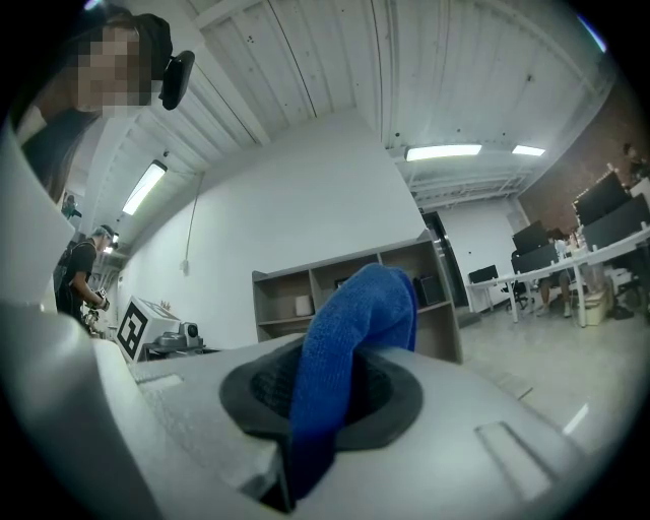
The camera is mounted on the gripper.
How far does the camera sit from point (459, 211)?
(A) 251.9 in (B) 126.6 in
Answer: B
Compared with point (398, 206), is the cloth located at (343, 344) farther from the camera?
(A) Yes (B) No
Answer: B
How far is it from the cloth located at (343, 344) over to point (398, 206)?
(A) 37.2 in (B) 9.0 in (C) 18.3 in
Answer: A
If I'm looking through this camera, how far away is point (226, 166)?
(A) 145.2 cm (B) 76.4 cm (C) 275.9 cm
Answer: A
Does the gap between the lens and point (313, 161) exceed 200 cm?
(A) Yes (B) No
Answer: B
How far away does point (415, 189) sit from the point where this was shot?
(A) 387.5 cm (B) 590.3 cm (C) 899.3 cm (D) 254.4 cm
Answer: D
